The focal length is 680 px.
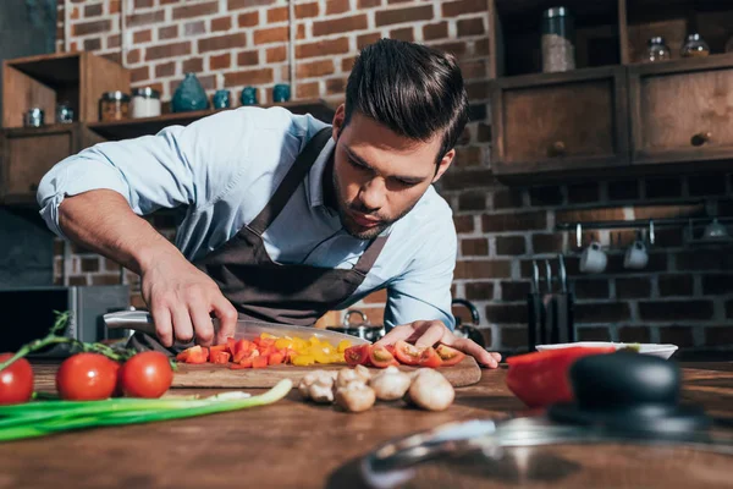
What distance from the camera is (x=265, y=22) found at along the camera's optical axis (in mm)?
3352

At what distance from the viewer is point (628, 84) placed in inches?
97.3

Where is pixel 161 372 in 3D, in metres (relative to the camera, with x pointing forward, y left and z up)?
(0.84, 0.25, -0.16)

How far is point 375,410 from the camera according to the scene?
0.83 m

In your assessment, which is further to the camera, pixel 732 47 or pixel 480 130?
pixel 480 130

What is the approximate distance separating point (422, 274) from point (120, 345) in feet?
3.79

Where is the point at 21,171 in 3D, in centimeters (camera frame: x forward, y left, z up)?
(324, 165, 35)

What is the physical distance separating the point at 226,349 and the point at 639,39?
2317mm

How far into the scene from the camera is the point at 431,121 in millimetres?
1466

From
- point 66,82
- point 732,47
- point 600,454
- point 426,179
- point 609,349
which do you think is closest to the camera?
point 600,454

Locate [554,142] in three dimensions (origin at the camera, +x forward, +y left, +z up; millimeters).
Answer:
(2523, -698, 380)

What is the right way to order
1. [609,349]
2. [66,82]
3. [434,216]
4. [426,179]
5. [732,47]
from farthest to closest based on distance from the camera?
[66,82] > [732,47] > [434,216] > [426,179] > [609,349]

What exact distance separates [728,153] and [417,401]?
2.00 metres

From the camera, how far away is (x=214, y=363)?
1227 mm

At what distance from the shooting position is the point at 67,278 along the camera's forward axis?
11.7ft

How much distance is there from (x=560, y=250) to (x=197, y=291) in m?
2.05

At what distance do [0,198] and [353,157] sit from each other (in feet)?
8.16

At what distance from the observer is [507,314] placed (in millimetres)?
2900

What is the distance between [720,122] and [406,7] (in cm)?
145

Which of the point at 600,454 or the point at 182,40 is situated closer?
the point at 600,454

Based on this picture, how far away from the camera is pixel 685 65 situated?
241 cm

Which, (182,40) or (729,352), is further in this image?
(182,40)

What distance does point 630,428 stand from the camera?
19.8 inches
